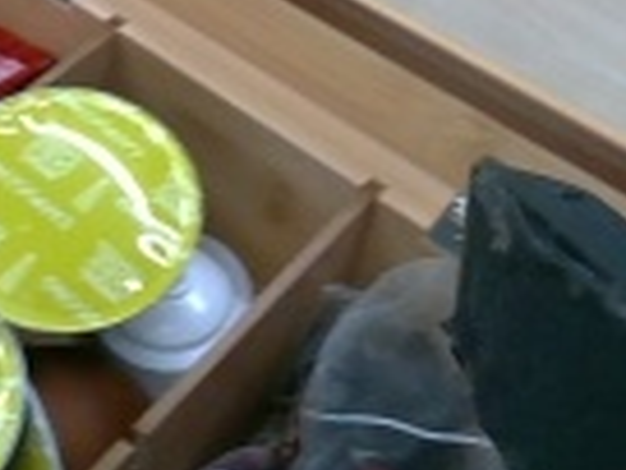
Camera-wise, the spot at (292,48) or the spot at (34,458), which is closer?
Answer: Between the spot at (292,48) and the spot at (34,458), the one more in the foreground is the spot at (34,458).
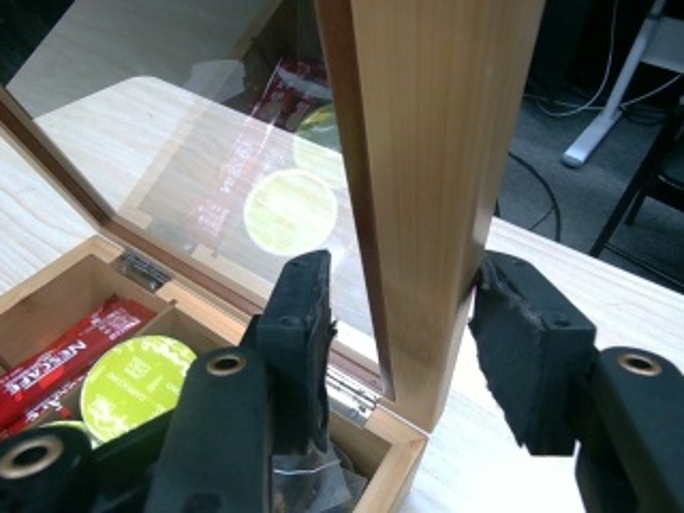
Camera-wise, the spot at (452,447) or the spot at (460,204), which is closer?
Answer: Between the spot at (452,447) and the spot at (460,204), the one more in the foreground is the spot at (460,204).
